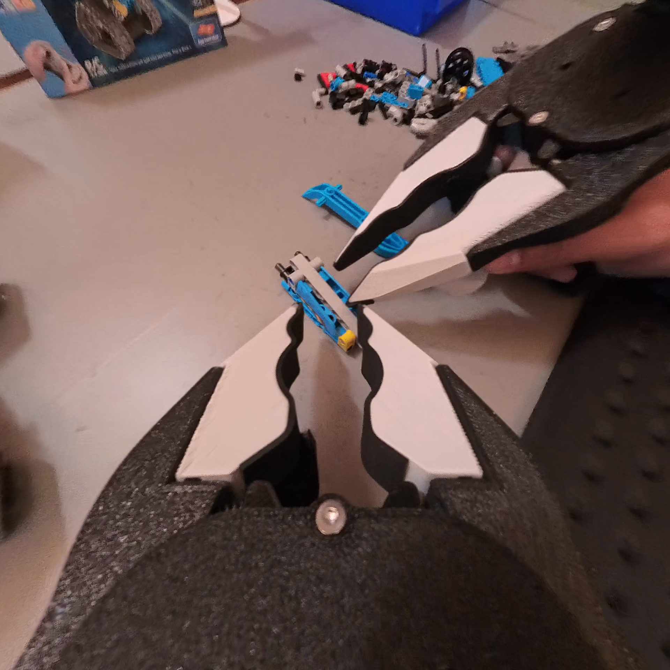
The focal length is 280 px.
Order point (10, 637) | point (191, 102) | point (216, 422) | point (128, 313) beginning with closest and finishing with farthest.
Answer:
point (216, 422)
point (10, 637)
point (128, 313)
point (191, 102)

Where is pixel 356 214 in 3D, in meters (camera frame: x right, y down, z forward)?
(0.016, -0.090, 0.211)

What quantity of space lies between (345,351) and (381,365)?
7.9 cm

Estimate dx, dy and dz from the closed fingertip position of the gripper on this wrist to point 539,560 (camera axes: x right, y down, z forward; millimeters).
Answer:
(36, 54, -103)

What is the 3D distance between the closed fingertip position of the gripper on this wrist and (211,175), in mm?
173

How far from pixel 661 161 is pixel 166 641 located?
17.3 centimetres

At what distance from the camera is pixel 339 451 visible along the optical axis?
154mm

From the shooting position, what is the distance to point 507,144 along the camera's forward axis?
0.140 m

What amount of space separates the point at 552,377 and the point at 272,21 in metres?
0.489

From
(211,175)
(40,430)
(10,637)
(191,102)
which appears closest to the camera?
(10,637)

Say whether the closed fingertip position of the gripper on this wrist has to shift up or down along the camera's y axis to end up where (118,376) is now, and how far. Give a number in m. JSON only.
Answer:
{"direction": "down", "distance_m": 0.038}

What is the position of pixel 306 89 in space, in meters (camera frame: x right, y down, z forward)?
(-0.029, -0.254, 0.290)

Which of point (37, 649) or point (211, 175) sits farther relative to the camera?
point (211, 175)

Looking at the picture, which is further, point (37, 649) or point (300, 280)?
point (300, 280)

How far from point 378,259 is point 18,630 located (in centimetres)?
26.0

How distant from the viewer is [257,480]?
65 mm

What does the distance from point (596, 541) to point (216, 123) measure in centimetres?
38.9

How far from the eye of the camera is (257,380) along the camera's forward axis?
0.287ft

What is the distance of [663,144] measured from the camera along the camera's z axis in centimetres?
9.3

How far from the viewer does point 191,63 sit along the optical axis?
29.3 centimetres

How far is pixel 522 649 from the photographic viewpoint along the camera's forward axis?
38mm

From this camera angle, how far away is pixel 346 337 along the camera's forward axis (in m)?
0.164

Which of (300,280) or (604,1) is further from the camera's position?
(604,1)

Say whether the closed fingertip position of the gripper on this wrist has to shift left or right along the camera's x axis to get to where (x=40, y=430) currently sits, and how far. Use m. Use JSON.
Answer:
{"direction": "left", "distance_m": 0.154}

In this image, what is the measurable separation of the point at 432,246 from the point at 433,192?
44 millimetres

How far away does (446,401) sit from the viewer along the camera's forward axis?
0.081m

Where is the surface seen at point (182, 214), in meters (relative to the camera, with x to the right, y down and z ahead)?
(-0.115, -0.091, 0.212)
